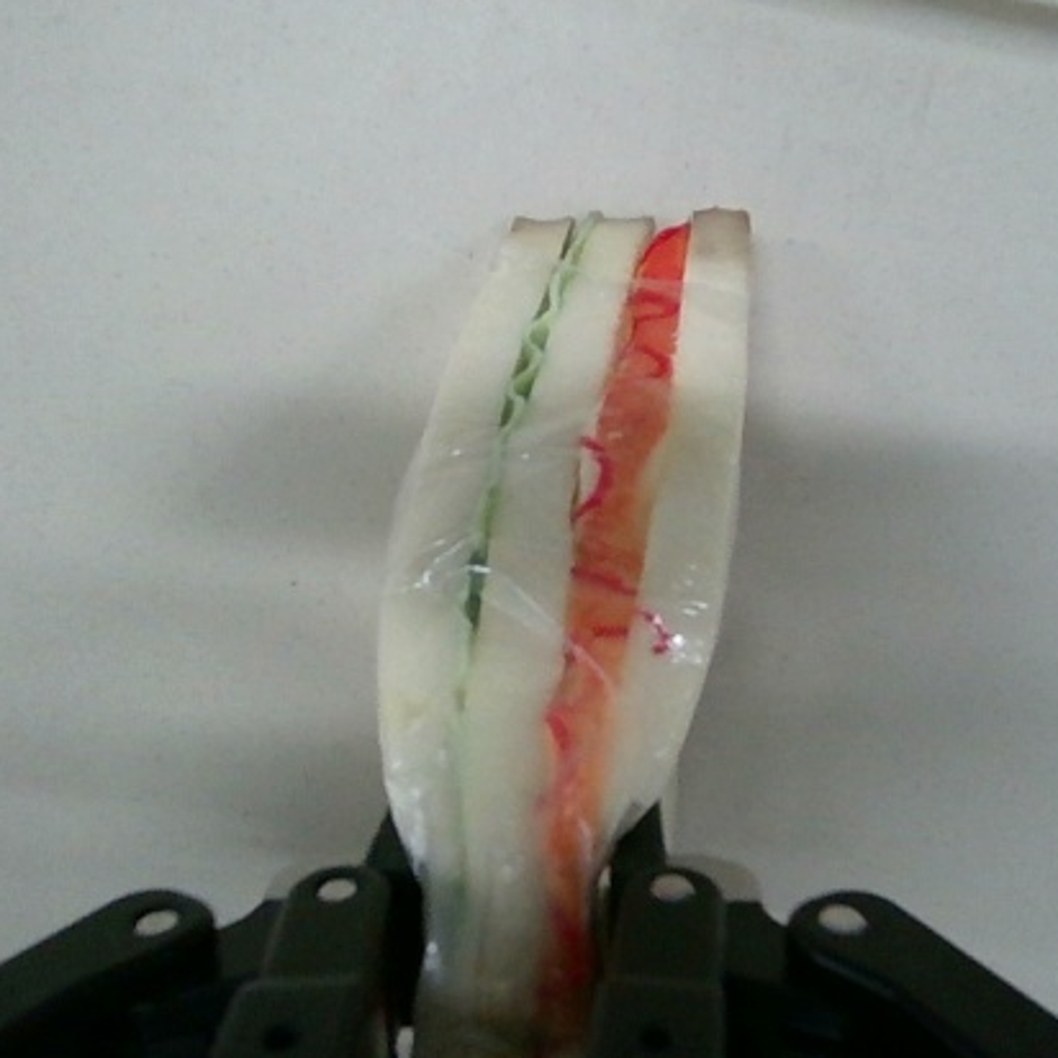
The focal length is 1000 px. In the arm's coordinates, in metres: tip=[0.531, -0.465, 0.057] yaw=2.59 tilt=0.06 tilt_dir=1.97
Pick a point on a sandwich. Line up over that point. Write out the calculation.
Sandwich: at (566, 607)
Spot straight below the gripper: (536, 809)
Offset right in the image ≈ 0.006 m
Offset up in the image ≈ 0.042 m
Image right, in the arm's axes = (cos(yaw), sin(yaw)) = (cos(2.59), sin(2.59)) = (-0.852, 0.524)
Image up, in the arm's axes = (-sin(yaw), cos(yaw)) = (-0.524, -0.852)
Move = offset right × image right + offset up × image up = 0.006 × (-0.852, 0.524) + 0.042 × (-0.524, -0.852) = (-0.027, -0.033) m
Target = tip + move = (0.531, -0.465) + (-0.027, -0.033) = (0.504, -0.498) m
Distance to move = √((-0.027)² + (-0.033)²) = 0.043 m
Lined up before the move (within 0.02 m)? 0.043 ≥ 0.02, so no
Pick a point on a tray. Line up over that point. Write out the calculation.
Tray: at (91, 376)
Spot straight below the gripper: (536, 809)
Offset right in the image ≈ -0.086 m
Offset up in the image ≈ 0.068 m
Image right, in the arm's axes = (cos(yaw), sin(yaw)) = (cos(2.59), sin(2.59)) = (-0.852, 0.524)
Image up, in the arm's axes = (-sin(yaw), cos(yaw)) = (-0.524, -0.852)
Move = offset right × image right + offset up × image up = -0.086 × (-0.852, 0.524) + 0.068 × (-0.524, -0.852) = (0.038, -0.103) m
Target = tip + move = (0.531, -0.465) + (0.038, -0.103) = (0.569, -0.568) m
Distance to move = √(0.038² + (-0.103)²) = 0.110 m
Lined up before the move (within 0.02 m)? 0.110 ≥ 0.02, so no
